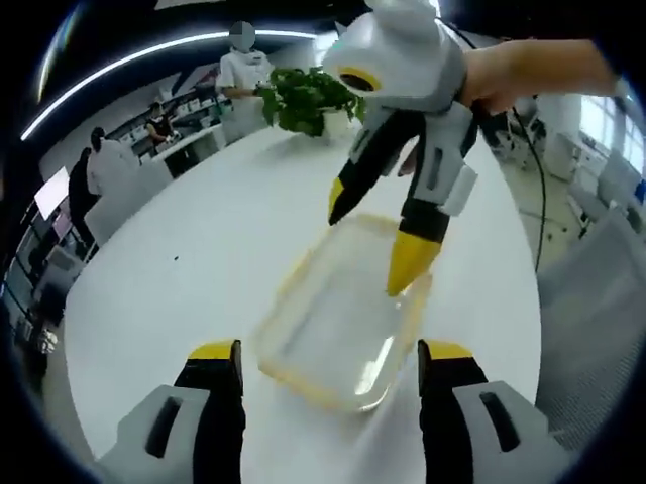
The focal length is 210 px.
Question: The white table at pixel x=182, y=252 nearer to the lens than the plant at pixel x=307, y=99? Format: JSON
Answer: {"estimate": true}

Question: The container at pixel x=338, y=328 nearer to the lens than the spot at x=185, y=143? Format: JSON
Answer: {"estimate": true}

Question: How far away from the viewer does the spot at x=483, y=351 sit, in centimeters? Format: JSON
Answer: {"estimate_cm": 15.8}

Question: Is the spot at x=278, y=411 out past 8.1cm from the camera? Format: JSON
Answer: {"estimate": true}

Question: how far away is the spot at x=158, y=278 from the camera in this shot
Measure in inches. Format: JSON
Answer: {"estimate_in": 12.0}

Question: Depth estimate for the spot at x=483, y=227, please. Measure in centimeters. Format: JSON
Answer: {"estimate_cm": 28.5}

